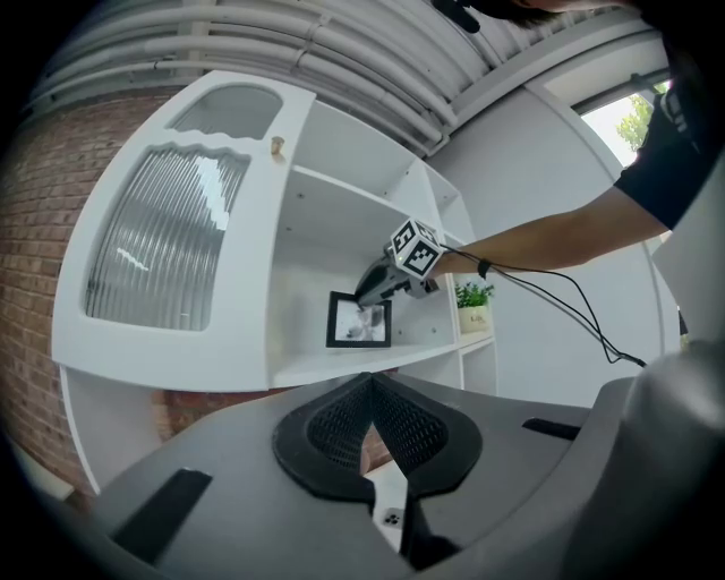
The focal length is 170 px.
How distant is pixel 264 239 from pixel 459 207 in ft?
2.637

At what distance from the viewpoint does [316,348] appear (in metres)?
0.436

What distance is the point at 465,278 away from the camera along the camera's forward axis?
641 millimetres

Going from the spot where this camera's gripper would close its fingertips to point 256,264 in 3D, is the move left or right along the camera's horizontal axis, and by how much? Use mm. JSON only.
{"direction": "left", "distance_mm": 129}

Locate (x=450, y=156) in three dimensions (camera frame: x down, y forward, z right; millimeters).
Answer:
(-1018, 1054, 662)

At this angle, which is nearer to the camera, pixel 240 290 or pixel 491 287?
pixel 240 290

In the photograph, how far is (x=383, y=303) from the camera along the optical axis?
15.49 inches

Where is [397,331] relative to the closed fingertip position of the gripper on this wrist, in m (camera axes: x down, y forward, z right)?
(0.089, 0.436, 0.098)

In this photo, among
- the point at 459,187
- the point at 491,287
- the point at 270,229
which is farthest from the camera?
the point at 459,187

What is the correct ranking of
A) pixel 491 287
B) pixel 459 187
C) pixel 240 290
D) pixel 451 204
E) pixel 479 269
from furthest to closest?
1. pixel 459 187
2. pixel 451 204
3. pixel 491 287
4. pixel 479 269
5. pixel 240 290

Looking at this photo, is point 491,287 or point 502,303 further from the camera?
point 502,303

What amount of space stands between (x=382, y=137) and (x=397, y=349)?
2.077 feet

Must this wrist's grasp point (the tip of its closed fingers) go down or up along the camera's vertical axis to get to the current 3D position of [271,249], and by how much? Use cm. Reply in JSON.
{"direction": "up", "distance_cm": 9.9}

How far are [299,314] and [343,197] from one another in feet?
0.991

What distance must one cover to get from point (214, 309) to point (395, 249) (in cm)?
27.7

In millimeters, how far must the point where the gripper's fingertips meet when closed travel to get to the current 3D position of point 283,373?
139

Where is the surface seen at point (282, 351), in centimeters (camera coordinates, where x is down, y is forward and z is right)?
(15.7, 38.5, -20.2)

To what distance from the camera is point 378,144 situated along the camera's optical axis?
0.470 metres

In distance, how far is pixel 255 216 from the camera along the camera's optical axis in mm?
181

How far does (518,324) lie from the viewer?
0.674 meters

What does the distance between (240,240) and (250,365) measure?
0.448 feet

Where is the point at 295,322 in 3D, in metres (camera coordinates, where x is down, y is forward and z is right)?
(0.088, 0.418, -0.179)

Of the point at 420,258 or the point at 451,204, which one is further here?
the point at 451,204

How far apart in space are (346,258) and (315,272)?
115mm

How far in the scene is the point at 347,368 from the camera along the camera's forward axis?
224 mm

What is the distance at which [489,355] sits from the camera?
525mm

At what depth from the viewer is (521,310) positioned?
668mm
